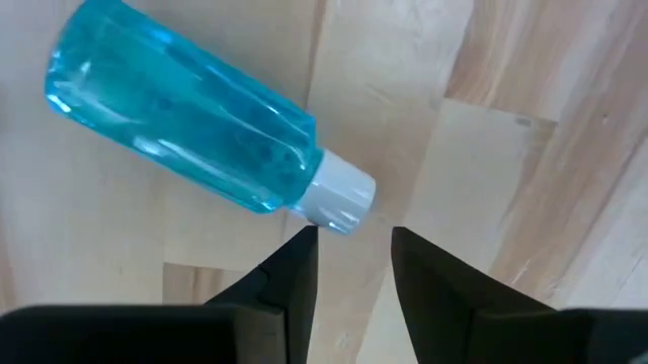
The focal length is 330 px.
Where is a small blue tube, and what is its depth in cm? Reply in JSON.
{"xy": [182, 127], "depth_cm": 8.8}
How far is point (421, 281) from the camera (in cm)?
7.9
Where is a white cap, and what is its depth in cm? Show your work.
Pixel: (339, 197)
Edge pixels: (321, 225), (353, 167)
Size in the image = √((353 - 321)² + (225 - 167)²) = 66 px
Real size ≈ 2.0 cm
Depth = focal length · real size / size in the image = 330 · 2.0 / 66 = 10.0 cm
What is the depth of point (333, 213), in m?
0.099
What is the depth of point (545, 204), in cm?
12.7
